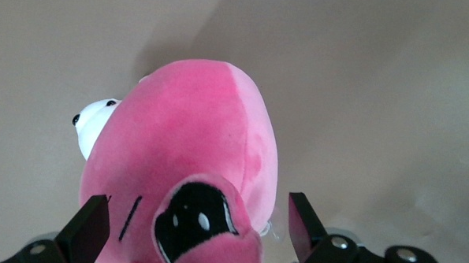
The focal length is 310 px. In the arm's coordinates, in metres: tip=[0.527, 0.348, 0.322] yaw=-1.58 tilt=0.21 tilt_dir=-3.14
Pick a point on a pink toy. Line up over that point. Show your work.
Pink toy: pixel (182, 158)
Where the gripper would land: (198, 198)
Error right in the image ≈ -0.009 m
Error up in the image ≈ 0.013 m
Image right, in the arm's axes = (cos(yaw), sin(yaw)) = (cos(-1.58), sin(-1.58)) = (-0.009, -1.000)
Image up, in the arm's axes = (-sin(yaw), cos(yaw)) = (1.000, -0.009)
Move = error right * image right + error up * image up = -0.009 * (-0.009, -1.000) + 0.013 * (1.000, -0.009) = (0.013, 0.009) m
Target = tip + move = (0.527, 0.348) + (0.013, 0.009) = (0.540, 0.357) m
Distance to move = sqrt(0.013^2 + 0.009^2) = 0.016 m
Already lined up (within 0.02 m)? 0.016 < 0.02, so yes
